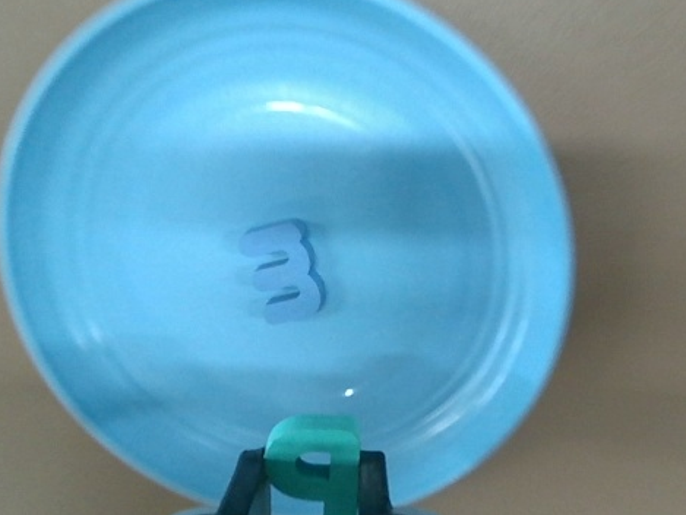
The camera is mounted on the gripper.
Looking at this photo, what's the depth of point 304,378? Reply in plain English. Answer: From the viewpoint of this photo, point 304,378 is 226 millimetres away.
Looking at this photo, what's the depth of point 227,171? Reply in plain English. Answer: From the viewpoint of this photo, point 227,171 is 204 millimetres away.
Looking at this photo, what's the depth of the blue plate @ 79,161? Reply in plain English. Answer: From the viewpoint of this photo, the blue plate @ 79,161 is 201 millimetres away.
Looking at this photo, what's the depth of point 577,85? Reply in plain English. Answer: From the viewpoint of this photo, point 577,85 is 187 millimetres away.
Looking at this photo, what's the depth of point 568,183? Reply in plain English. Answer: From the viewpoint of this photo, point 568,183 is 198 millimetres away.
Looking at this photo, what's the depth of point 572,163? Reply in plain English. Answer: From the viewpoint of this photo, point 572,163 is 195 millimetres away.
